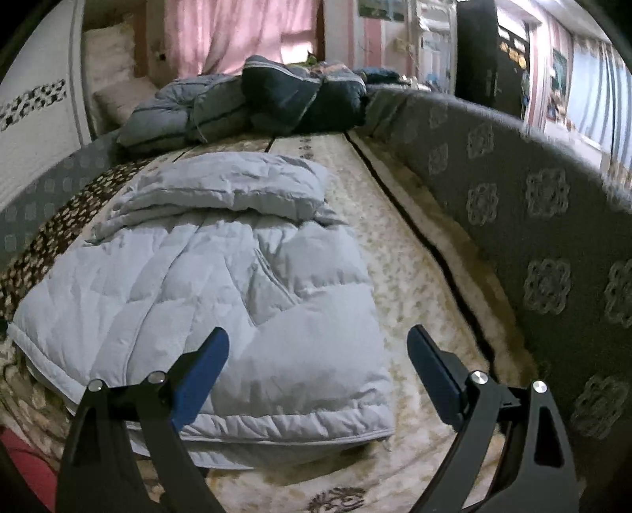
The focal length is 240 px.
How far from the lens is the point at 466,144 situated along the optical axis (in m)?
0.358

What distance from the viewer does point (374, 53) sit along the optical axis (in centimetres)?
147.3

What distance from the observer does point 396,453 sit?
148mm

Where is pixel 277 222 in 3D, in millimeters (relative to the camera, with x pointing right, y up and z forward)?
(-60, 58, 371)

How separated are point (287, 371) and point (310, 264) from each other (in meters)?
0.124

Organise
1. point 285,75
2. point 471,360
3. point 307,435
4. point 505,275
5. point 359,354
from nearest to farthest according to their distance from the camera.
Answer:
point 307,435 → point 359,354 → point 471,360 → point 505,275 → point 285,75

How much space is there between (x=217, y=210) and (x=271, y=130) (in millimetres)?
747

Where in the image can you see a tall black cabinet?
[490,55]

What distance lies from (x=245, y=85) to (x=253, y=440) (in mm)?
1224

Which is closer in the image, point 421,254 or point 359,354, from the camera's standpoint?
point 359,354

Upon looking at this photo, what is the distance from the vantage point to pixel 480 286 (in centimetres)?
27.4

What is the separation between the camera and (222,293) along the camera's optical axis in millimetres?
249

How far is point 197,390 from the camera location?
2.92 inches

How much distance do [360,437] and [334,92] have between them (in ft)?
3.666

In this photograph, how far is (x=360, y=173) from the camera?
0.586 m

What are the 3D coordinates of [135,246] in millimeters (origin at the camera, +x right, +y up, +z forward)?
(-283, 21, 305)

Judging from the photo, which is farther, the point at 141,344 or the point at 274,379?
the point at 141,344

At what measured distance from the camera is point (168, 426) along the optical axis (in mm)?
46
